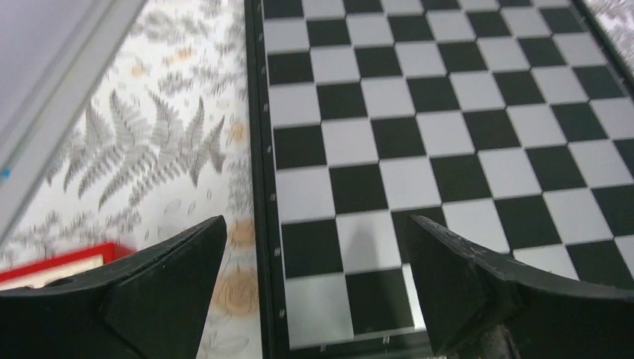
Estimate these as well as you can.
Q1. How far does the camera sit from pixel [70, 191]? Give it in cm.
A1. It's roughly 22.7 centimeters from the lens.

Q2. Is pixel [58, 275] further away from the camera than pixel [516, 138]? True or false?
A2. false

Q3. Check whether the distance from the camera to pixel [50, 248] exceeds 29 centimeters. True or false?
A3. false

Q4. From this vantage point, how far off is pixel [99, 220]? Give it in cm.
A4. Around 22.0 centimeters.

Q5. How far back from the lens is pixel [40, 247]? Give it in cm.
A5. Approximately 21.0 centimeters.

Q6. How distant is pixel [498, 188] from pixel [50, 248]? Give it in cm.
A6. About 30.3 centimeters.

